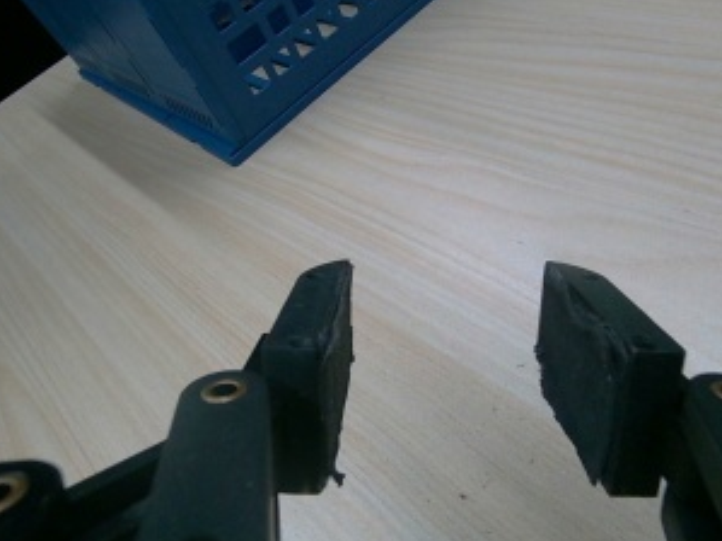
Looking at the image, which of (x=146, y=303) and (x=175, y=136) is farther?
(x=175, y=136)

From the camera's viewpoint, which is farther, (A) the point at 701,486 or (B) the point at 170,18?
(B) the point at 170,18

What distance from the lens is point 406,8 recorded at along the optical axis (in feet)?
1.052

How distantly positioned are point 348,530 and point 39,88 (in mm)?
459

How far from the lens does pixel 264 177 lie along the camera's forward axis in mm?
274

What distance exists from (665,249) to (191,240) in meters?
0.207

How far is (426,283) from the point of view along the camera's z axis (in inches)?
7.82

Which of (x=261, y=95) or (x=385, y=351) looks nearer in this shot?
(x=385, y=351)

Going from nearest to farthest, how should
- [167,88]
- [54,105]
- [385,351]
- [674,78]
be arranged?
[385,351] → [674,78] → [167,88] → [54,105]

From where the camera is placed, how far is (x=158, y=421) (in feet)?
0.665

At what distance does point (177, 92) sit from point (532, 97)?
7.32 inches

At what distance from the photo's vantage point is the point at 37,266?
0.961ft

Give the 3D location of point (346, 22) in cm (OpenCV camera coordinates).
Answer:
(-0.8, -14.1, 29.9)

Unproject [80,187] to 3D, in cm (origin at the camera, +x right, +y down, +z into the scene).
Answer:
(-16.9, -5.1, 33.0)

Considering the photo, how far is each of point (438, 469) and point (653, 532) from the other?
2.31 inches

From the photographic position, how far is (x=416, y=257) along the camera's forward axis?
0.683 feet

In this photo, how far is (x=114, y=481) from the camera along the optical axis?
66mm

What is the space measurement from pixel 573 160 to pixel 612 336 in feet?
0.522

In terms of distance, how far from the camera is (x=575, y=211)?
0.195 m

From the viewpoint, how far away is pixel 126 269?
0.266m

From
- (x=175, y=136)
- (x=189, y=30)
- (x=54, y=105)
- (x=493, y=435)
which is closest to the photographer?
(x=493, y=435)

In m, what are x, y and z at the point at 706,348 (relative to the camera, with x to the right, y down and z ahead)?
(0.103, 0.024, 0.149)

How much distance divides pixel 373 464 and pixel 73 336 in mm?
161
